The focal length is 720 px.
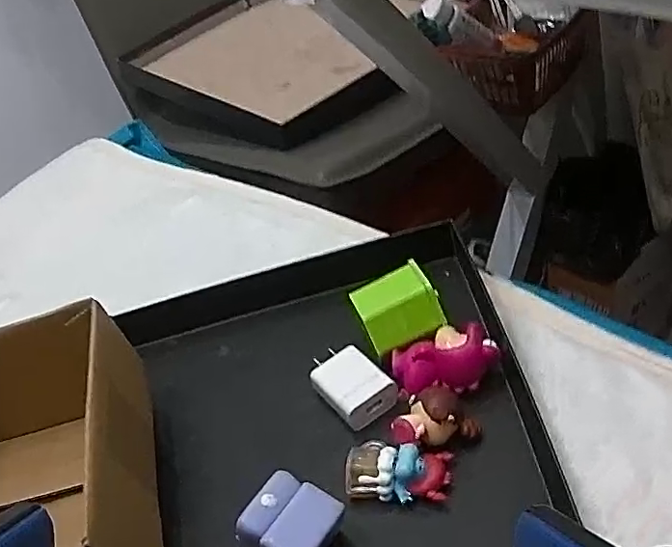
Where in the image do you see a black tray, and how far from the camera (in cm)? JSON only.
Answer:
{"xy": [224, 375], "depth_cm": 50.1}

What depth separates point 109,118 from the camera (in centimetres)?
189.5

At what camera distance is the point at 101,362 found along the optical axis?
0.396 metres

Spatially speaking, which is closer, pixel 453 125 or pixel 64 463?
pixel 64 463

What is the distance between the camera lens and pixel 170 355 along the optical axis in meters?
0.531

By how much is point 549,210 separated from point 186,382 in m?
0.532

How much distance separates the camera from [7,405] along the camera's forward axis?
1.554 ft

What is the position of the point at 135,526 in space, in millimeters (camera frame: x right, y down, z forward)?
(-104, 131, 347)

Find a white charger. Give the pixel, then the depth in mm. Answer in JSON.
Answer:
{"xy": [354, 387], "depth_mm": 437}

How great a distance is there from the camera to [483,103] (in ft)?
2.338

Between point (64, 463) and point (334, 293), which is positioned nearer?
point (64, 463)

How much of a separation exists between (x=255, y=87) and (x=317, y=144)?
6.39 inches

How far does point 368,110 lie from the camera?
0.831 metres

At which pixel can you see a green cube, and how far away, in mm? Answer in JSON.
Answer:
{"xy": [395, 307], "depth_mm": 446}

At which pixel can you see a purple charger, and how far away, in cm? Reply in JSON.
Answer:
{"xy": [291, 525], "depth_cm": 34.8}

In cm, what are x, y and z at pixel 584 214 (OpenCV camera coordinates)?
(30.4, -7.5, 84.2)

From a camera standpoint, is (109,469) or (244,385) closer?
(109,469)

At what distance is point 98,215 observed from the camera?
74.9 centimetres

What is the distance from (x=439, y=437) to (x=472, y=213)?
0.601m

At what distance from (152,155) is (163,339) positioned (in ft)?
1.351

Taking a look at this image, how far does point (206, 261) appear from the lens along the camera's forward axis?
24.51 inches
